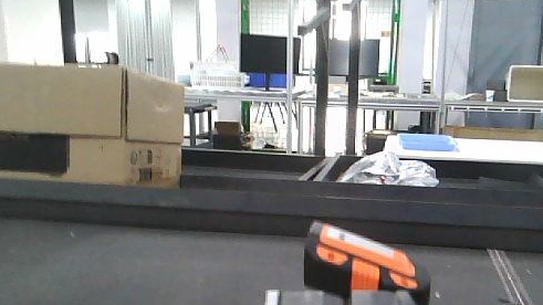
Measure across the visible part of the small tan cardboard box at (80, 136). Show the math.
Actual size ≈ 21.5 cm
Edge pixels: (79, 181), (84, 68)
Apparent size = √((84 - 79)² + (181 - 68)²) = 113 px
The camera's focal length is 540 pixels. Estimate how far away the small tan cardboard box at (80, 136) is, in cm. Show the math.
Distance = focal length × actual size / apparent size = 540 × 21.5 / 113 = 102.7 cm
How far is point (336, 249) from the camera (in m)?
0.411
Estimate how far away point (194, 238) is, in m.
0.981
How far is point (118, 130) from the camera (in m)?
1.032
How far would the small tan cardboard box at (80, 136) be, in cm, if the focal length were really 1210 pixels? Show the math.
Distance = focal length × actual size / apparent size = 1210 × 21.5 / 113 = 230.2 cm
